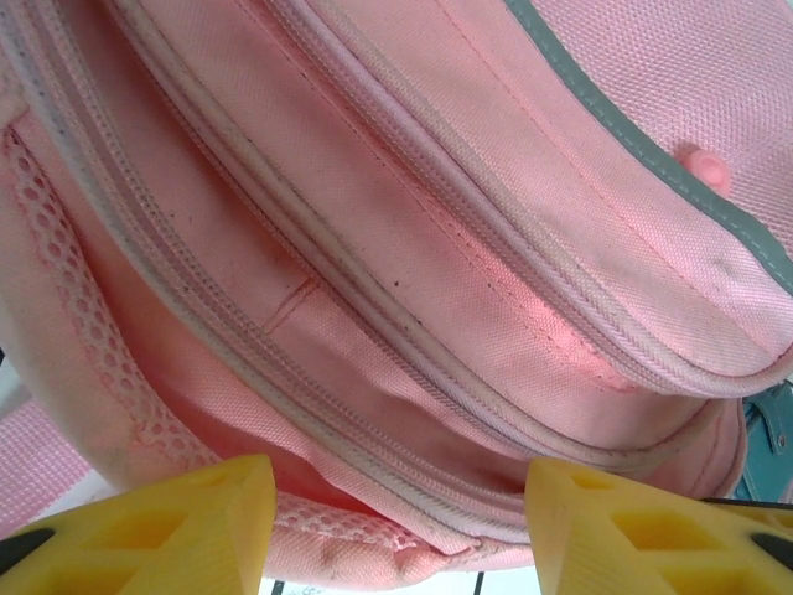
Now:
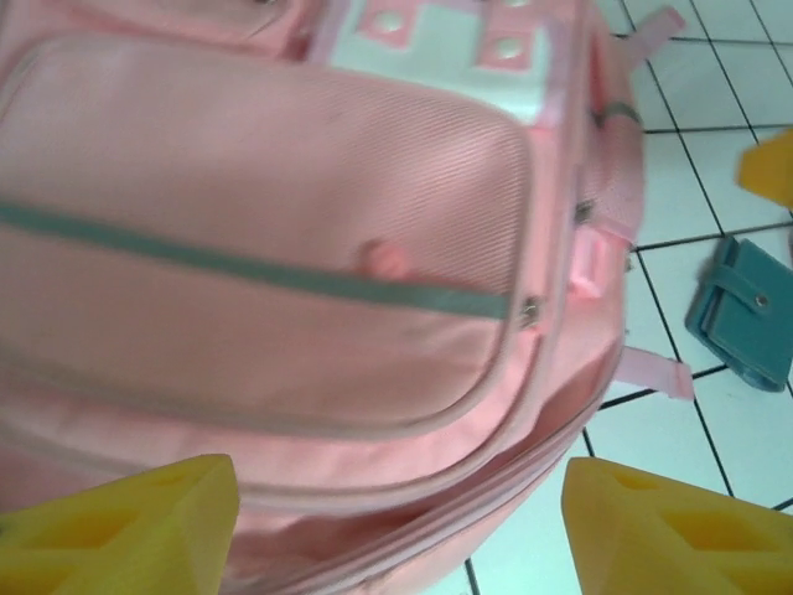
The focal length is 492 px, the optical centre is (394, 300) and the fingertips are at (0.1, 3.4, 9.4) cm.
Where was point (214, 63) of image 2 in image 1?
out of view
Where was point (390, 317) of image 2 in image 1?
[705, 229]
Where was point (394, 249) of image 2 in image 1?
[720, 167]
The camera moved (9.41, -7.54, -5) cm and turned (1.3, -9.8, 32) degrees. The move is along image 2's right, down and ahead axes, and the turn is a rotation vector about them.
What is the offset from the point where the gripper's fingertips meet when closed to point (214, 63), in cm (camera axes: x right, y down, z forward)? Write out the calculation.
Match in image 1: out of view, so can't triangulate
Estimated depth: about 21.0 cm
Right of the camera = (x - centre x) * depth / focal length = (214 - 394) * 21.0 / 492 = -7.7 cm
Down from the camera = (y - centre y) * depth / focal length = (63 - 300) * 21.0 / 492 = -10.1 cm
From the fingertips = (right, down, depth) - fingertips = (-7.7, -10.1, 21.0) - (0.1, 3.4, 9.4) = (-7.8, -13.5, 11.6) cm
Would the fingertips close on that exact spot? no
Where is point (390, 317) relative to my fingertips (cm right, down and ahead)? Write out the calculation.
Match in image 1: (705, 229)
Lens distortion: small
With the camera's turn undone = (705, 229) rotated by (-1.3, 9.8, -32) degrees = (734, 36)
Disparity in x = 734 - 390 = 344 px
Pixels from centre = 734 - 394 = 340 px
Depth = (focal length * move right - pixels from centre * move ahead) / disparity = (492 * 9.41 - 340 * (-5)) / 344 = (4629.72 - (-1700)) / 344 = 6329.72 / 344 = 18.4 cm
Right of the camera = (x - centre x) * depth / focal length = (390 - 394) * 18.4 / 492 = -0.1 cm
Down from the camera = (y - centre y) * depth / focal length = (317 - 300) * 18.4 / 492 = 0.6 cm
From the fingertips = (right, down, depth) - fingertips = (-0.1, 0.6, 18.4) - (0.1, 3.4, 9.4) = (-0.2, -2.8, 9.0) cm
Would the fingertips close on that exact spot? no
